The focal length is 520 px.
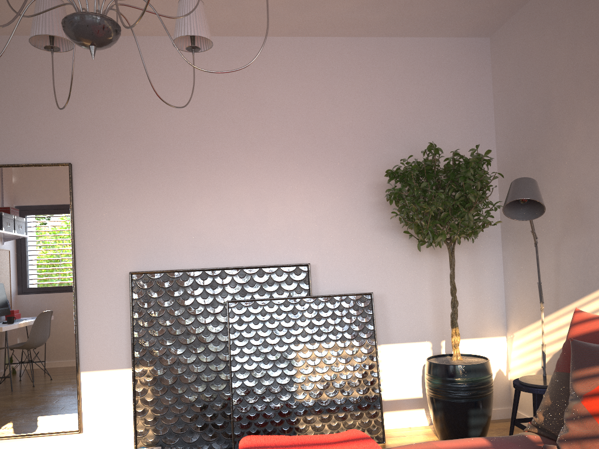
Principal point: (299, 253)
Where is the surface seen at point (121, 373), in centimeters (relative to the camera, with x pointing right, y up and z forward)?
(-123, -84, 359)

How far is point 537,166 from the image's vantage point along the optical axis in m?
3.44

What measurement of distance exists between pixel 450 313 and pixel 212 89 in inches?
94.7

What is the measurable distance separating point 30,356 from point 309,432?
196cm

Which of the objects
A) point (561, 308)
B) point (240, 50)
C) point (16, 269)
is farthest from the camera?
point (240, 50)

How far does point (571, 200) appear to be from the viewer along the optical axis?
122 inches

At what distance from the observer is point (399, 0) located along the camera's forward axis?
132 inches

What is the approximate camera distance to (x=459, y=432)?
3328 millimetres

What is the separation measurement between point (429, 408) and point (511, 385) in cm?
81

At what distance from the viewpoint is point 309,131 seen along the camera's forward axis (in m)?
3.80

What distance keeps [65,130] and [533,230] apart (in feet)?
10.1

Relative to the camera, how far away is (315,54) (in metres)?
3.82

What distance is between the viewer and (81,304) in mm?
3578

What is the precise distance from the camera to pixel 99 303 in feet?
11.8

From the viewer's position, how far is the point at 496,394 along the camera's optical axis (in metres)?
3.91

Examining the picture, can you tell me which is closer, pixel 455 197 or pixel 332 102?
pixel 455 197

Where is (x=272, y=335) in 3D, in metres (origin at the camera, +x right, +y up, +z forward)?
(-0.19, -0.56, 3.53)

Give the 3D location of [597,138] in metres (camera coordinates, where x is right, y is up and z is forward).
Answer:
(1.65, 0.63, 2.86)

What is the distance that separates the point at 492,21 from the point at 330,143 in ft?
4.74

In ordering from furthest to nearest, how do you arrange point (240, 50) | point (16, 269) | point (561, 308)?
point (240, 50) → point (16, 269) → point (561, 308)

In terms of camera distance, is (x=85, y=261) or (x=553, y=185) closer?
(x=553, y=185)

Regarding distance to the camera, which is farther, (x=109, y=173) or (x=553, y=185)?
(x=109, y=173)

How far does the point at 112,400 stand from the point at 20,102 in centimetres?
216
